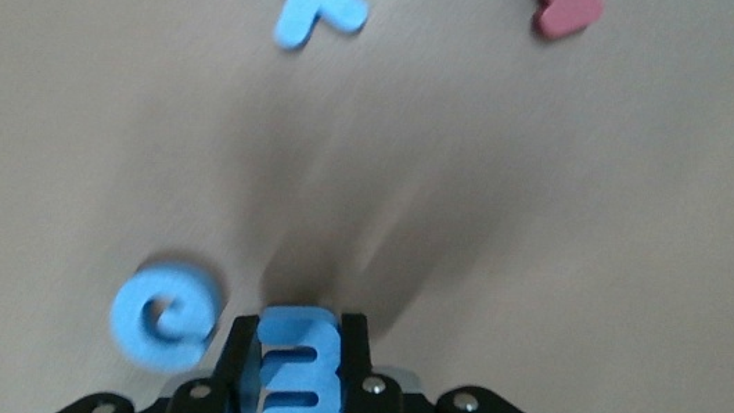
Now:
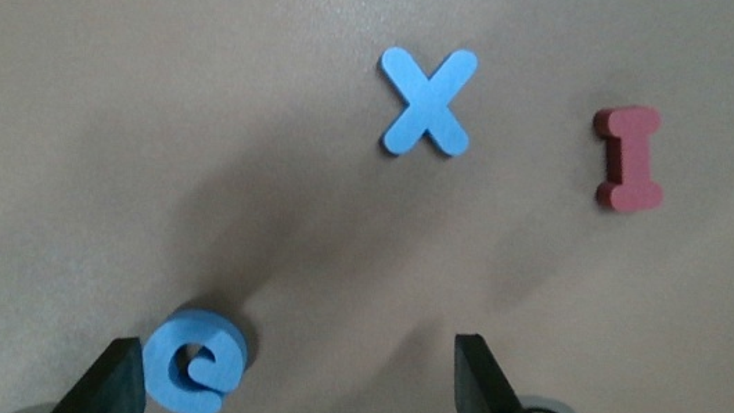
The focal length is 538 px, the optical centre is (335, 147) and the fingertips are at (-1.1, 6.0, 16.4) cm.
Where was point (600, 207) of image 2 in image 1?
[539, 39]
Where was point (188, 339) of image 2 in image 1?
[148, 294]
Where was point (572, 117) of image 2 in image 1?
out of view
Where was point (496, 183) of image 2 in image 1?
[415, 47]
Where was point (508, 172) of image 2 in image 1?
[426, 30]
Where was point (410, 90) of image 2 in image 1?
out of view
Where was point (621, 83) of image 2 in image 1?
out of view
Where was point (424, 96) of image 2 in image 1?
out of view
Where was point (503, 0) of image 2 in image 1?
out of view
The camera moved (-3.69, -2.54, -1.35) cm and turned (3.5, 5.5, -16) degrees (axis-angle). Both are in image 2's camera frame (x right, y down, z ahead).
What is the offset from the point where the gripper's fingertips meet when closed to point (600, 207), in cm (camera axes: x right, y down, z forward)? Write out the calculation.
Match in image 1: (539, 39)
Lens distortion: small
Corrected for the turn = (539, 39) rotated by (-3.5, -5.5, 16) degrees = (497, 126)
Parallax in x = 497 - 600 = -103 px
Pixels from centre = 497 - 335 = 162 px
Depth = (focal length · move right - pixels from centre · move ahead) / parallax = (538 · (-3.69) - 162 · (-1.35)) / (-103) = (-1985.22 - (-218.7)) / (-103) = -1766.52 / (-103) = 17.2 cm
Right of the camera = (x - centre x) · depth / focal length = (600 - 335) · 17.2 / 538 = 8.5 cm
Down from the camera = (y - centre y) · depth / focal length = (207 - 147) · 17.2 / 538 = 1.9 cm
Offset = (right, down, depth) - fingertips = (8.5, 1.9, 17.2) - (-1.1, 6.0, 16.4) = (9.6, -4.1, 0.8) cm
If I closed now, would that point be between the fingertips? no
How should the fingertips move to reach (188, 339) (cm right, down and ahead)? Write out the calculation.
Match in image 1: (148, 294)
Lens distortion: small
Corrected for the turn = (148, 294) rotated by (-3.5, -5.5, 16) degrees = (44, 268)
Parallax in x = 44 - 188 = -144 px
Pixels from centre = 44 - 335 = -291 px
Depth = (focal length · move right - pixels from centre · move ahead) / parallax = (538 · (-3.69) - (-291) · (-1.35)) / (-144) = (-1985.22 - 392.85) / (-144) = -2378.07 / (-144) = 16.5 cm
Right of the camera = (x - centre x) · depth / focal length = (188 - 335) · 16.5 / 538 = -4.5 cm
Down from the camera = (y - centre y) · depth / focal length = (339 - 147) · 16.5 / 538 = 5.9 cm
Offset = (right, down, depth) - fingertips = (-4.5, 5.9, 16.5) - (-1.1, 6.0, 16.4) = (-3.4, -0.1, 0.1) cm
If I closed now, would that point be between the fingertips? maybe
